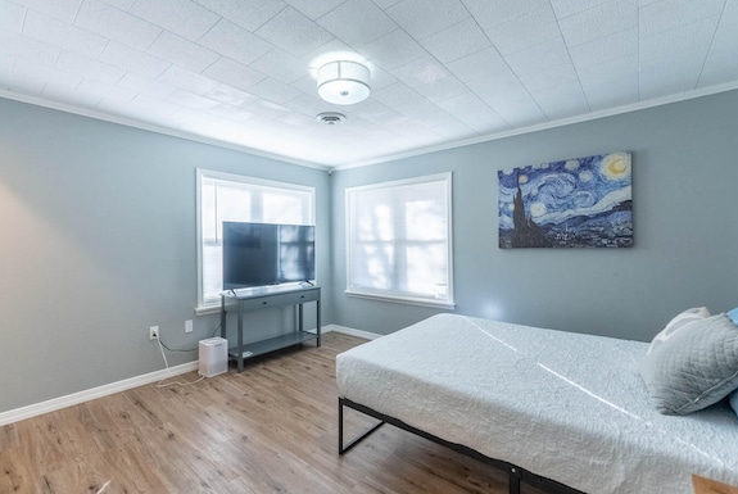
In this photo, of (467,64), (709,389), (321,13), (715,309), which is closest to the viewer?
(709,389)

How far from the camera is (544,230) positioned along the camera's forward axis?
3267 millimetres

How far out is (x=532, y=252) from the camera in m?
3.38

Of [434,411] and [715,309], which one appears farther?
[715,309]

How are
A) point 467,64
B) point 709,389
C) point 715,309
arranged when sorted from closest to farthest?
point 709,389 < point 467,64 < point 715,309

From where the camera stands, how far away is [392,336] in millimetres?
2560

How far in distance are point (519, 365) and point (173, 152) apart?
3528 mm

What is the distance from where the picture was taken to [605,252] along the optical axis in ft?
9.84

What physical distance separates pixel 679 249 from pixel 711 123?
952 millimetres

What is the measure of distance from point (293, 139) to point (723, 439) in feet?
12.0

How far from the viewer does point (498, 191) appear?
11.6 feet

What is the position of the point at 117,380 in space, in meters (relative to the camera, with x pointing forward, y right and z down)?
(3.03, -2.22, 1.18)

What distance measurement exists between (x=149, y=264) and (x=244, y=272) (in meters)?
0.87

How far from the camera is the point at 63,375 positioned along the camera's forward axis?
2751mm

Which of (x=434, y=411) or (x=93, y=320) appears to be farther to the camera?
(x=93, y=320)

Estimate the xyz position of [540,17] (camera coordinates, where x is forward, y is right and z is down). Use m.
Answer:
(1.73, 0.86, -1.15)

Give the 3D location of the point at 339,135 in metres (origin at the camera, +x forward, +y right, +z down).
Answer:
(3.56, -0.31, -1.16)

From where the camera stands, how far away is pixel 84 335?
286 cm

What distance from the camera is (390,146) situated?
400cm

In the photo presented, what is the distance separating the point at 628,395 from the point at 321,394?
2185 mm

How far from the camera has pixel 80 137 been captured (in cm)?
283

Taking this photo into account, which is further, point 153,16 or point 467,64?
point 467,64

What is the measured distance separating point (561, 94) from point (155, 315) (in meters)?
4.00
